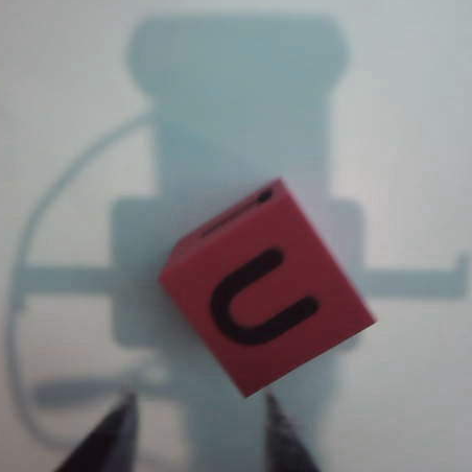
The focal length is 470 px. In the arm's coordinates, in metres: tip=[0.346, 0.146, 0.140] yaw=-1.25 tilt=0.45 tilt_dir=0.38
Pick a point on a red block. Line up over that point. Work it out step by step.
Red block: pixel (253, 278)
Spot straight below the gripper: (224, 318)
Gap right in the picture ~ 0.009 m
Gap up in the picture ~ 0.013 m
Picture right, in the arm's axes = (cos(yaw), sin(yaw)) = (cos(-1.25), sin(-1.25)) = (0.315, -0.949)
Picture up, in the arm's axes = (-sin(yaw), cos(yaw)) = (0.949, 0.315)
Move = gap right * picture right + gap up * picture up = 0.009 * (0.315, -0.949) + 0.013 * (0.949, 0.315) = (0.015, -0.004) m
Target = tip + move = (0.346, 0.146) + (0.015, -0.004) = (0.361, 0.142) m
Distance to move = sqrt(0.015**2 + (-0.004)**2) = 0.016 m
Lined up to begin with (within 0.02 m)? 0.016 < 0.02, so yes
